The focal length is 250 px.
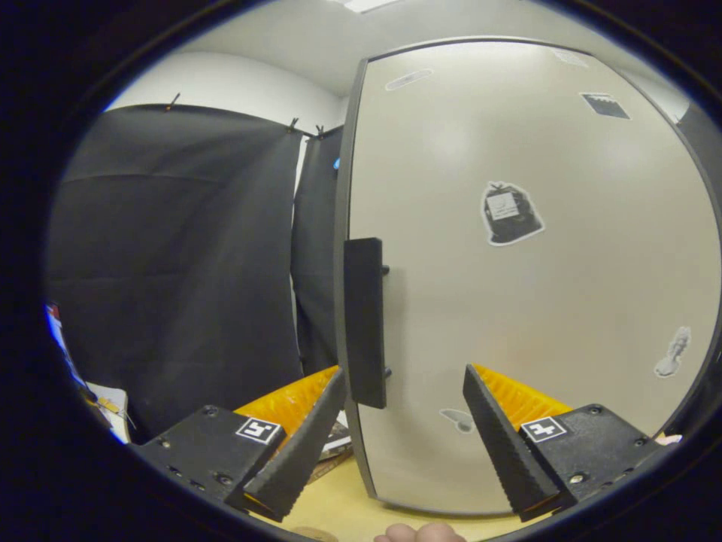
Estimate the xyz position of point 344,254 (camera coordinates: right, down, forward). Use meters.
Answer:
(-0.012, -0.013, 0.174)

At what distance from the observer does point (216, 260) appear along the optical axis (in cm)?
67.4

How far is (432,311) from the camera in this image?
170 mm

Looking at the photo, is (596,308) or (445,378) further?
(445,378)

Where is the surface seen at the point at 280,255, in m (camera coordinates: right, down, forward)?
(-0.283, -0.061, 0.808)

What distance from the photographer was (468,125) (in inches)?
5.93

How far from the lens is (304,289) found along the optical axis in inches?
31.36

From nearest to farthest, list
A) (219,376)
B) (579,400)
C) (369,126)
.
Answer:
(579,400)
(369,126)
(219,376)

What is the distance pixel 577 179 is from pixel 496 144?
0.07 meters

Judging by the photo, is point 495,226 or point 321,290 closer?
point 495,226

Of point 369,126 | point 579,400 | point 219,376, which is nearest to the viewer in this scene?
point 579,400

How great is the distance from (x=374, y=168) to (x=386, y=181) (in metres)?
0.02

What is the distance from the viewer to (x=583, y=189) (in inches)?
3.95

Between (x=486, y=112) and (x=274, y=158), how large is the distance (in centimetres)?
83.0

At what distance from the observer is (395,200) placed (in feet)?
0.63

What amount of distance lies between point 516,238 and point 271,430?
177 millimetres

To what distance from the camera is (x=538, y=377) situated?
0.390ft

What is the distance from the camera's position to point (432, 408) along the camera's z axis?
16.8cm

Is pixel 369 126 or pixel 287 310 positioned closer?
pixel 369 126

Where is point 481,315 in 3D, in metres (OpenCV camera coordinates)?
(0.082, 0.034, 0.148)

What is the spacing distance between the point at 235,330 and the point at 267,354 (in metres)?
0.15

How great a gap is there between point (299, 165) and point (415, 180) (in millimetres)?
811

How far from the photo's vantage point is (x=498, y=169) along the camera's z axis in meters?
0.14
